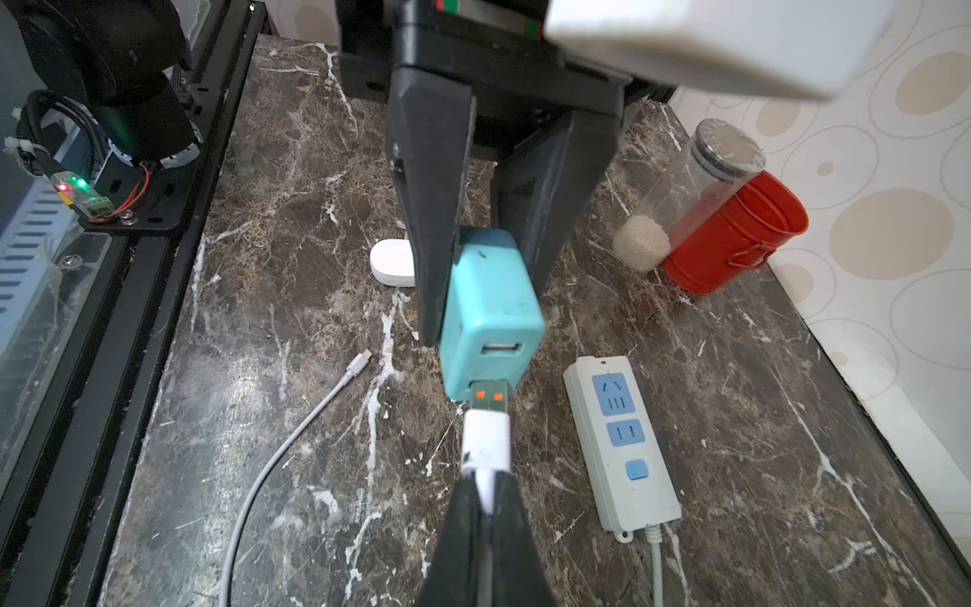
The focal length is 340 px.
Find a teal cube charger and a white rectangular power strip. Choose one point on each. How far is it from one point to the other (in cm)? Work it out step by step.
Teal cube charger: pixel (493, 327), depth ≈ 9.4 cm
White rectangular power strip: pixel (635, 496), depth ≈ 26.5 cm
Offset in the image plane ≈ 17.8 cm
Depth offset = 26.5 − 9.4 = 17.1 cm
Total distance = √(offset in the image plane² + depth offset²) = √(17.8² + 17.1²) = 24.7 cm
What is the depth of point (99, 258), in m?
0.280
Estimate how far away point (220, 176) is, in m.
0.348
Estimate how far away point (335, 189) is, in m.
0.375
